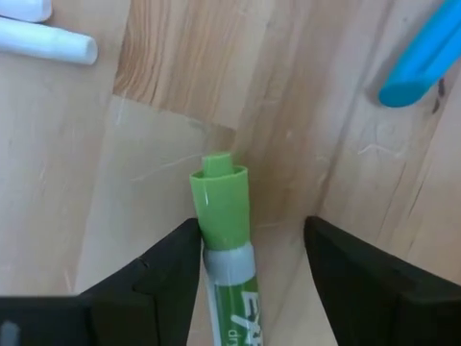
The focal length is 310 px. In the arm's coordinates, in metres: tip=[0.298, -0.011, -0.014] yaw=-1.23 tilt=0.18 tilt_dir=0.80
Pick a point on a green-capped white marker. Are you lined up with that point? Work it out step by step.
Green-capped white marker: pixel (229, 252)
Spot straight below the gripper: (252, 227)
Gap right in the picture ~ -0.007 m
Gap up in the picture ~ -0.003 m
Picture right, in the arm's axes = (cos(yaw), sin(yaw)) = (cos(-1.23), sin(-1.23)) = (0.334, -0.942)
Picture up, in the arm's axes = (-sin(yaw), cos(yaw)) = (0.942, 0.334)
Move = gap right * picture right + gap up * picture up = -0.007 * (0.334, -0.942) + (-0.003) * (0.942, 0.334) = (-0.005, 0.006) m
Goal = tip + move = (0.298, -0.011) + (-0.005, 0.006) = (0.293, -0.005) m
Length of the move = sqrt((-0.005)**2 + 0.006**2) = 0.008 m
Lined up (within 0.02 m)? 0.008 < 0.02, so yes
